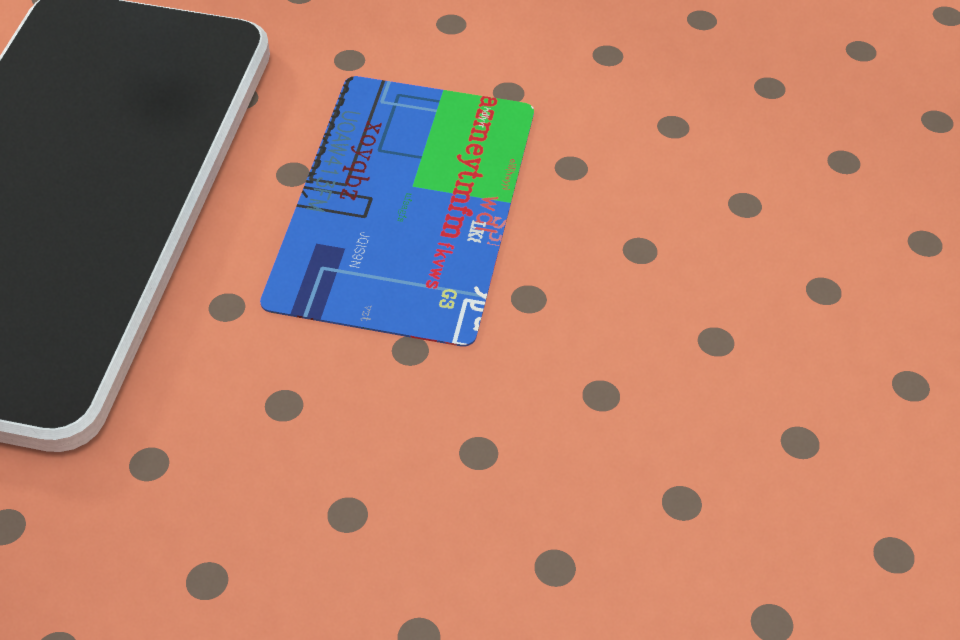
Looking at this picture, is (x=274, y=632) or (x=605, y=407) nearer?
(x=274, y=632)

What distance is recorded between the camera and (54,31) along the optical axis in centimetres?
38.8

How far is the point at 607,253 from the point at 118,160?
128 millimetres

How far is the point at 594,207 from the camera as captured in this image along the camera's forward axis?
364 mm

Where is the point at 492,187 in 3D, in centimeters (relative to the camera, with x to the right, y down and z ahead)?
(0.3, -3.5, 36.6)

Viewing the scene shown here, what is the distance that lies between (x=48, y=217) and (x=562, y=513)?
0.485 feet

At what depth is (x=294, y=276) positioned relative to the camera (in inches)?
13.61

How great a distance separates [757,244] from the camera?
0.357m

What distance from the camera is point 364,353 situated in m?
0.333

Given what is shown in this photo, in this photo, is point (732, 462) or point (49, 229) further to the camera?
point (49, 229)

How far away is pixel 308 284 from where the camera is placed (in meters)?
0.344

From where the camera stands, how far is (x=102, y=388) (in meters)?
0.315

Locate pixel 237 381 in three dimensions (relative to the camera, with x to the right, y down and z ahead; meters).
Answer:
(-0.057, 0.014, 0.327)

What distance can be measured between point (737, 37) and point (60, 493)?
229mm

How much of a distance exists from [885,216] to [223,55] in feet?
0.603

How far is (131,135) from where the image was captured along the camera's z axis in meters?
0.364

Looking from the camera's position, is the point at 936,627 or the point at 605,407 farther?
the point at 605,407
